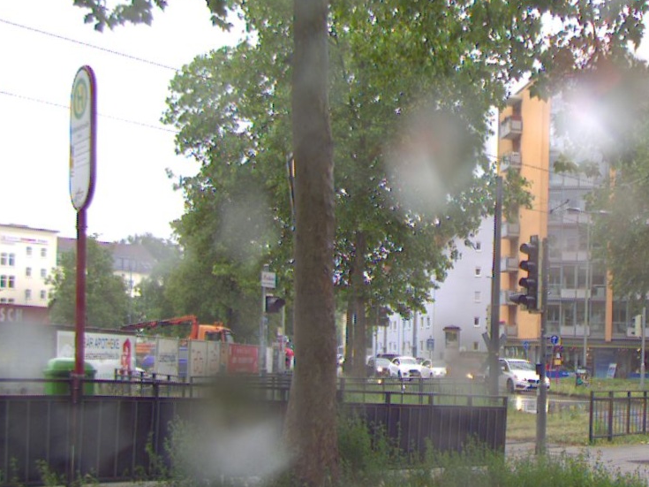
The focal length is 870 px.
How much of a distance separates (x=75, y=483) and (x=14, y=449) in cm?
96

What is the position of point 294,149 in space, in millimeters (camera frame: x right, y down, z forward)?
(-223, -720, 7366)

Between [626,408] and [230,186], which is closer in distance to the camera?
[626,408]

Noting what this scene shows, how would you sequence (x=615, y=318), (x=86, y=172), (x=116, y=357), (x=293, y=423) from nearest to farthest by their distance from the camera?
(x=293, y=423), (x=86, y=172), (x=116, y=357), (x=615, y=318)

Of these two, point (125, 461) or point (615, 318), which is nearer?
point (125, 461)

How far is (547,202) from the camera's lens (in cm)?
6661

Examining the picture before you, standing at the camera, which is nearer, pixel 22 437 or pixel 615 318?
pixel 22 437

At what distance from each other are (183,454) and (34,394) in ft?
5.57

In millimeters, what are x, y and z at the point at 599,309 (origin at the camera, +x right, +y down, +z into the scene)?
(21094, 4782, 64836)

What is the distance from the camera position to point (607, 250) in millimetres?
55404

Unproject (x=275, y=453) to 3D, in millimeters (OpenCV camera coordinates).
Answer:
(-379, 1608, 6865)

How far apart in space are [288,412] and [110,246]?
2374 inches

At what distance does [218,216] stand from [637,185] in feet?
93.8

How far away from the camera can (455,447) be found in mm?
8363

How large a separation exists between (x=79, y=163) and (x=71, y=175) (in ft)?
0.64

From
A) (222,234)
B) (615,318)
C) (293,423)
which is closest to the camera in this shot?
(293,423)

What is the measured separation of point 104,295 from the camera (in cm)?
6225

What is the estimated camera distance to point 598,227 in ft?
177

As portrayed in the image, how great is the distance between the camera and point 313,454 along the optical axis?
6.87 metres

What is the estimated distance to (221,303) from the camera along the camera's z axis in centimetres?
5632

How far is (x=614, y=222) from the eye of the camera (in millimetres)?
52803

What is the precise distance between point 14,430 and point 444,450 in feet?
12.7

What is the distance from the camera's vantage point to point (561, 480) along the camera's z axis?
837 cm
